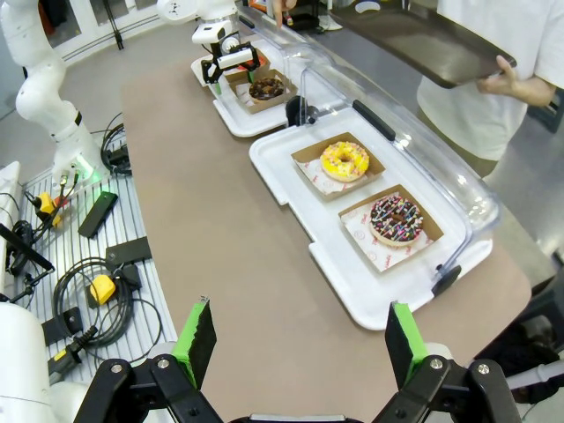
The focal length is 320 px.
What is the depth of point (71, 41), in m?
2.995
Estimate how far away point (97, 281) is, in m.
0.652
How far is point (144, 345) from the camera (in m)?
0.607
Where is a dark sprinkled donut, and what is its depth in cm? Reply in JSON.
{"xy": [265, 88], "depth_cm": 77.9}
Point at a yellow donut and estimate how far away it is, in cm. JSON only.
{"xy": [345, 160], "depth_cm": 62.2}
